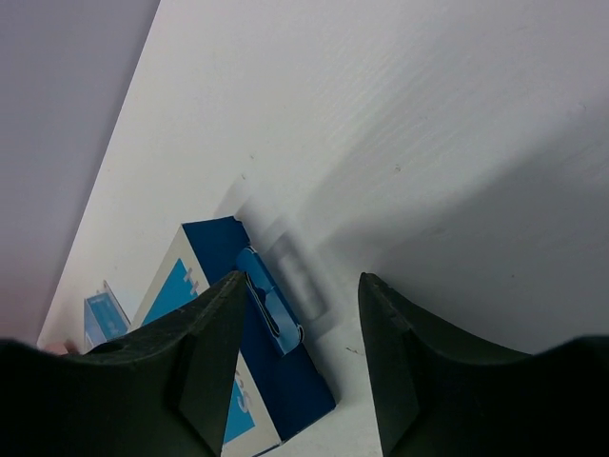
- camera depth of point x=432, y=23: 12 cm.
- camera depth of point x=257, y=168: 19 cm.
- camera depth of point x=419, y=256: 13 cm.
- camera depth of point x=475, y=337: 8 cm.
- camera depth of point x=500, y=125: 11 cm.
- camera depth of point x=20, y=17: 22 cm.
